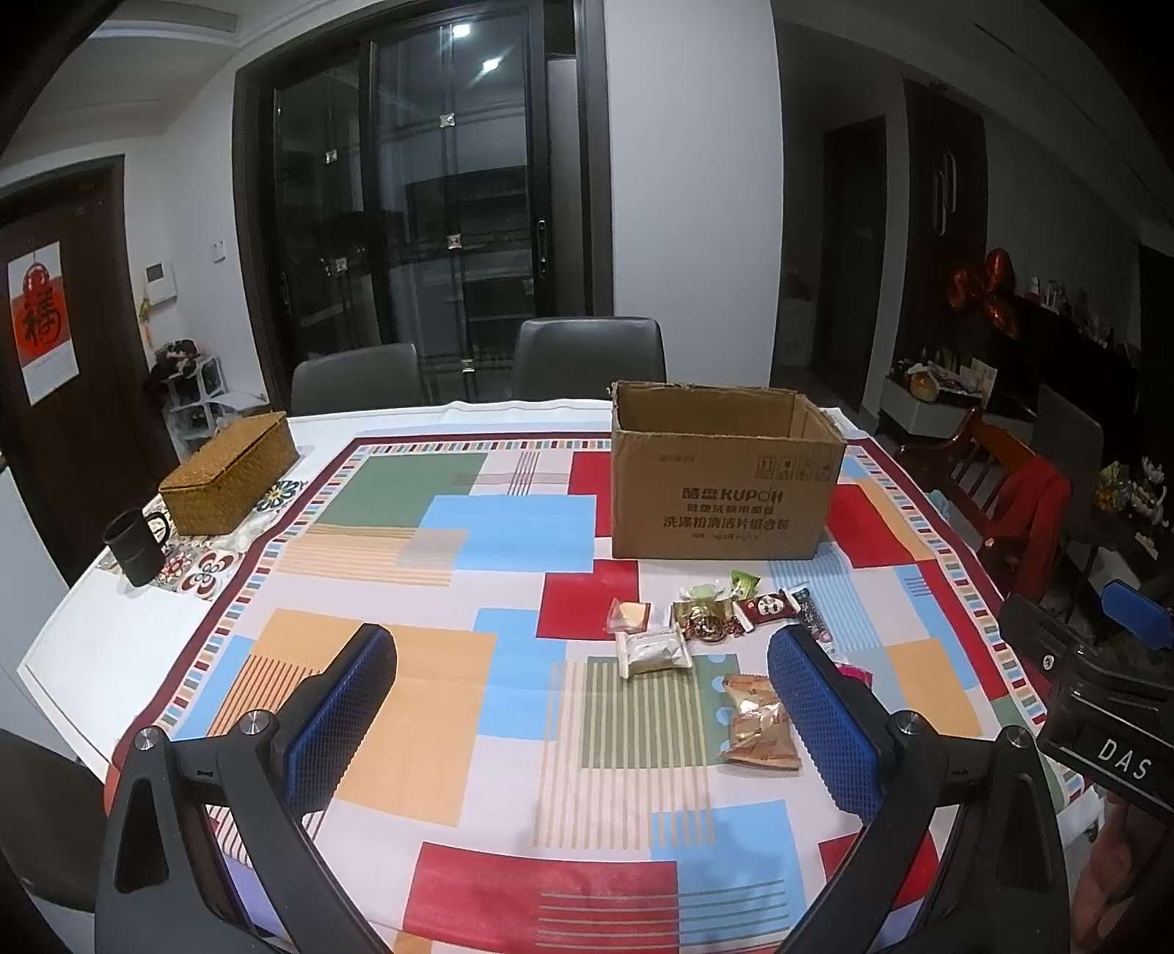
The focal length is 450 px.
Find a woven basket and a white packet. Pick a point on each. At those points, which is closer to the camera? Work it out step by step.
Woven basket: pixel (213, 488), depth ≈ 49.7 cm
White packet: pixel (654, 650), depth ≈ 34.6 cm
Comparison: 34.6 < 49.7
Closer to the camera: white packet
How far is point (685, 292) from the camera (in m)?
1.39
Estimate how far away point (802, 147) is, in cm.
242.1
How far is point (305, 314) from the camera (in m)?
1.61
